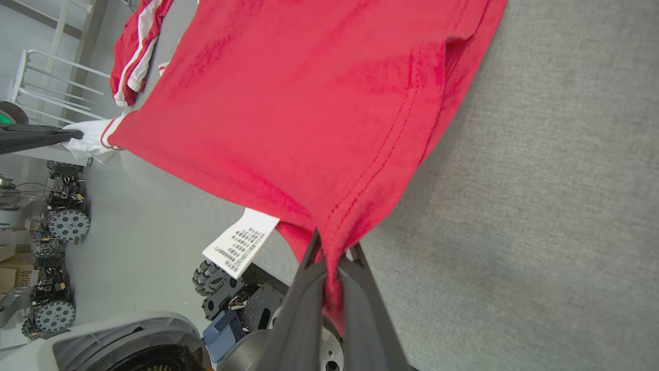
Taking depth into account, the spot at pixel (101, 215) and the spot at pixel (405, 129) are 90.4 inches apart.
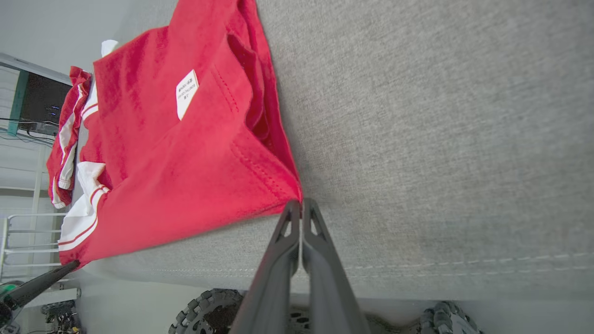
Taking depth into account, the spot at pixel (480, 15) and the spot at pixel (281, 138) are 3.9 inches apart.
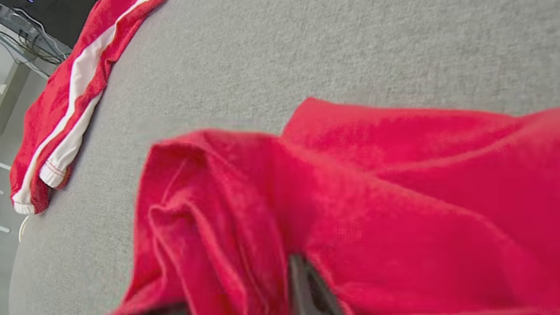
Taking depth into account, the spot at pixel (425, 240) and the spot at pixel (386, 215) are 0.4 inches apart.
